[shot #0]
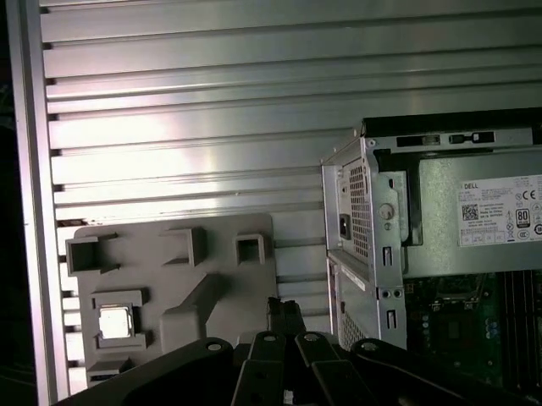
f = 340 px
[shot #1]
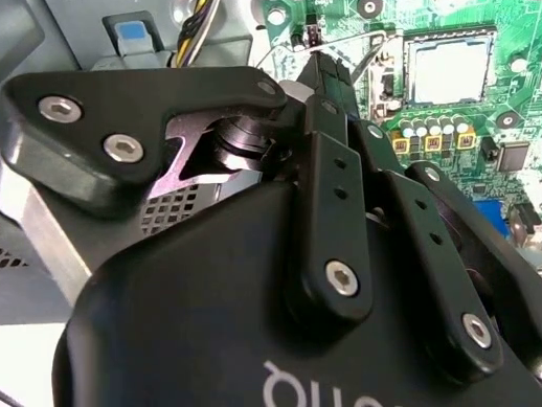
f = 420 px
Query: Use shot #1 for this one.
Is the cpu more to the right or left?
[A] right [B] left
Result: [A] right
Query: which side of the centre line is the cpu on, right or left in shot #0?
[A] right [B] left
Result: [B] left
